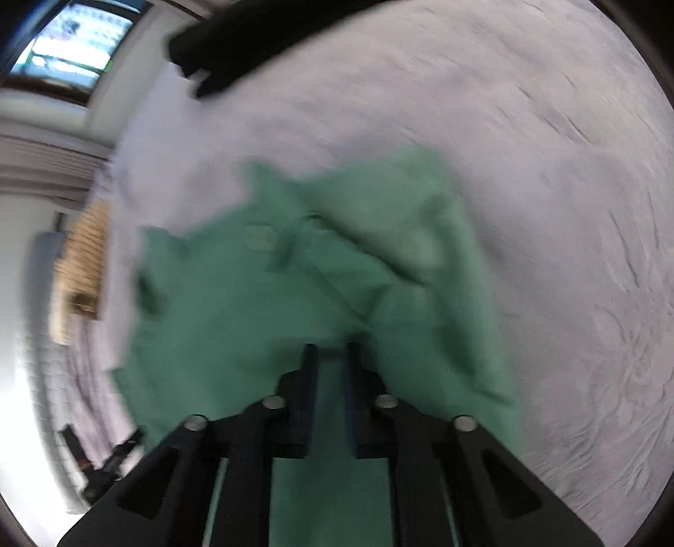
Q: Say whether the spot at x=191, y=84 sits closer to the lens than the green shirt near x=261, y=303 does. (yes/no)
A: No
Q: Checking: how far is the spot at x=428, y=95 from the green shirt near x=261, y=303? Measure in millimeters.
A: Roughly 137 millimeters
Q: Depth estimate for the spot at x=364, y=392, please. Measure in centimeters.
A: Roughly 8 centimeters
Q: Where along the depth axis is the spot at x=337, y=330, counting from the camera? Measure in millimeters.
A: Roughly 113 millimeters
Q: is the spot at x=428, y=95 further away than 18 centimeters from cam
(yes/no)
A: No
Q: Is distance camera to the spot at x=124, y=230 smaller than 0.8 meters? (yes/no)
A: Yes
